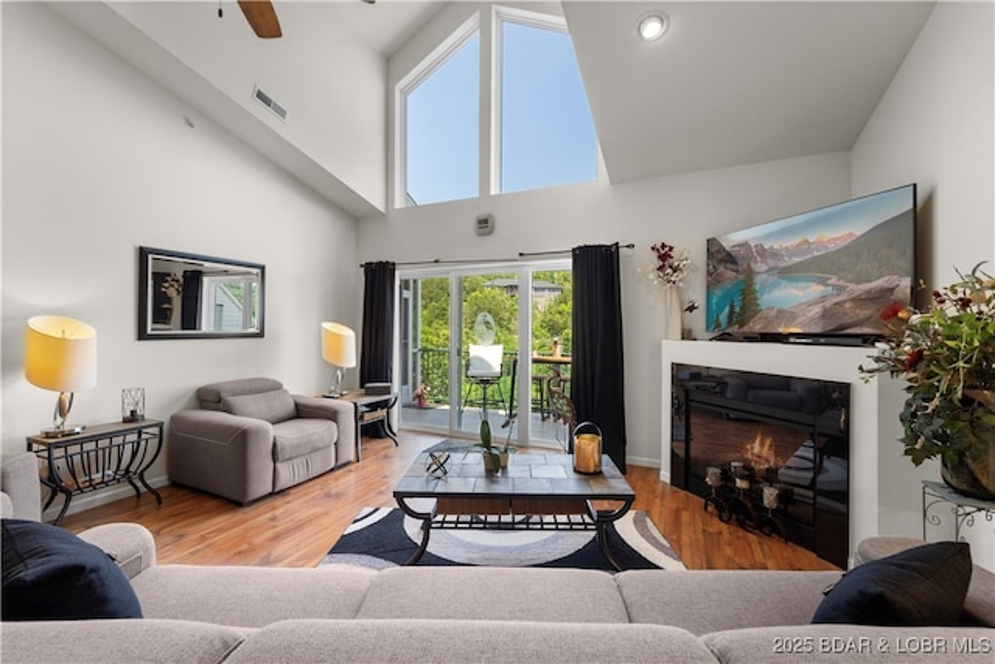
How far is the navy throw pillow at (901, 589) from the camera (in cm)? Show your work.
Edge pixels: (824, 592), (968, 591)
Actual size ≈ 29.4 cm
Size in the image = √((968 − 824)² + (592 − 591)²) = 144 px
Focal length ≈ 430 px
Depth = focal length × actual size / size in the image = 430 × 29.4 / 144 = 87.8 cm
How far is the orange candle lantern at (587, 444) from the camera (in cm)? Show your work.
Edge pixels: (588, 420), (587, 474)
Actual size ≈ 28.8 cm
Size in the image = √((588 − 587)² + (474 − 420)²) = 54 px
Depth = focal length × actual size / size in the image = 430 × 28.8 / 54 = 229.3 cm
